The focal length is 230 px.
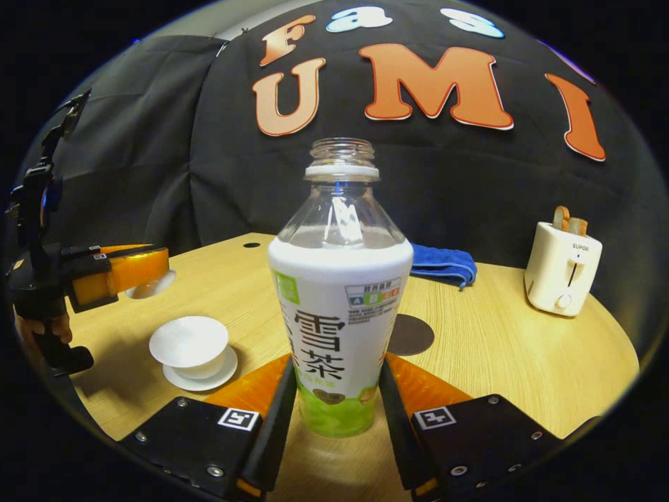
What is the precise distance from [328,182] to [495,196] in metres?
0.485

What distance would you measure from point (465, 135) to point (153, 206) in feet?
3.502

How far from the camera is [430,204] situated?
0.479m

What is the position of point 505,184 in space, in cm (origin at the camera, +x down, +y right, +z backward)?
(-16.8, 36.8, -37.2)

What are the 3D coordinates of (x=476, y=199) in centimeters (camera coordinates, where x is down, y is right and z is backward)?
(-13.2, 31.2, -42.3)

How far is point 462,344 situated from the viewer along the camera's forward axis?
22.7cm

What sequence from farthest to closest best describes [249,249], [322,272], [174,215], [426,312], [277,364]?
[174,215]
[249,249]
[426,312]
[277,364]
[322,272]

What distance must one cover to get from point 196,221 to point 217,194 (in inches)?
7.08

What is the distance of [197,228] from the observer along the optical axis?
2.797 feet

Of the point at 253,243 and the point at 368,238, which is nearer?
the point at 368,238

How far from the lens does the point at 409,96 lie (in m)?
0.390

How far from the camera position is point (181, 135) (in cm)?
66.5

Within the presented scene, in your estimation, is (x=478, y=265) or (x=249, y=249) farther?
(x=249, y=249)

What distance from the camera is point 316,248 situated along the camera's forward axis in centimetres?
7.4

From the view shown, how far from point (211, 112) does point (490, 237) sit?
3.440ft

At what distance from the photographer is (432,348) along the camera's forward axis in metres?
0.228

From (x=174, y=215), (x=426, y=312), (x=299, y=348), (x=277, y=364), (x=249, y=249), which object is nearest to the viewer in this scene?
(x=299, y=348)

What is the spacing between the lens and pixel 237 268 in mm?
490

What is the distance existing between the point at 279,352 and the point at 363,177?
236 mm

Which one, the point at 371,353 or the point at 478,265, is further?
the point at 478,265

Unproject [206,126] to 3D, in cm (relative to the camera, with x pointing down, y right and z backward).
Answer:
(-57.1, -51.1, -67.5)

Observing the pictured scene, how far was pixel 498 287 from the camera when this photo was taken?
357mm

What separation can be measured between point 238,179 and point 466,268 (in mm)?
740
